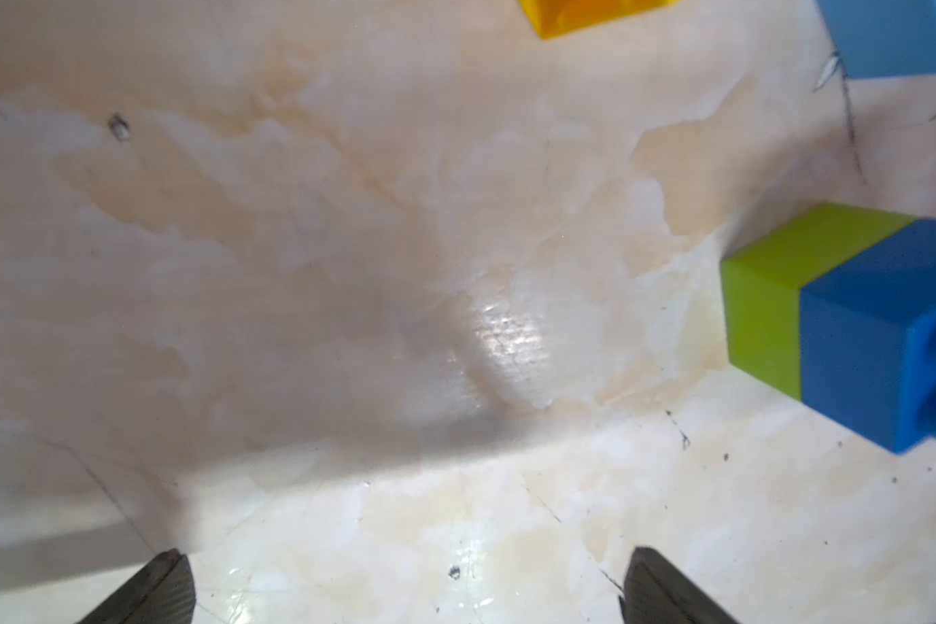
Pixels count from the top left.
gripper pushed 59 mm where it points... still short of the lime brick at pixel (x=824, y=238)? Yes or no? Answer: No.
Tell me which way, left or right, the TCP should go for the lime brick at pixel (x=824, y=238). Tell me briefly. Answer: For alignment with the lime brick at pixel (x=824, y=238), the direction of travel is right.
